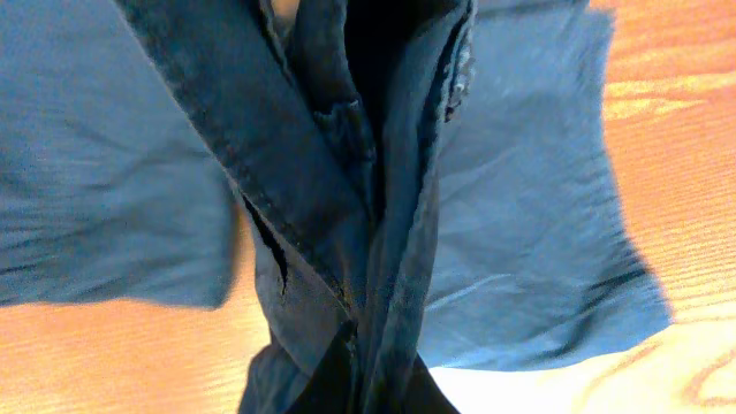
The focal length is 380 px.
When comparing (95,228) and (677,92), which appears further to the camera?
(677,92)

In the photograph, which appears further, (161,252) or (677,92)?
(677,92)

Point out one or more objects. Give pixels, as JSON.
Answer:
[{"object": "gathered cloth", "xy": [380, 230]}]

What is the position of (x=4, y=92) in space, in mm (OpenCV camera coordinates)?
(-253, -80, 261)

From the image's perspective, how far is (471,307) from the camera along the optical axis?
0.29 meters

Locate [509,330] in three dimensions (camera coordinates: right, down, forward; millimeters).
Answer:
(110, 96, 288)

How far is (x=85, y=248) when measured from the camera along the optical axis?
264 mm

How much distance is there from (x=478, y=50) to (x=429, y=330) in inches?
8.60

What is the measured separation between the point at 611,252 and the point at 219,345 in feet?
1.04

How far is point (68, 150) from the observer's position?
27.0 centimetres

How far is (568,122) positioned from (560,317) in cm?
15.5

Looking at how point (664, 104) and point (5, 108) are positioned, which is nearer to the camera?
point (5, 108)

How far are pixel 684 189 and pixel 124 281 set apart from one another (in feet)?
1.41

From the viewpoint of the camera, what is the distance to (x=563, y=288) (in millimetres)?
290

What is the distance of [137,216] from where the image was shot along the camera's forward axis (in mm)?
270

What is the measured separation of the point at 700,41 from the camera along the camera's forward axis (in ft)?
0.97

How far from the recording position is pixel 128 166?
272mm

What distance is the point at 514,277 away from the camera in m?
0.29
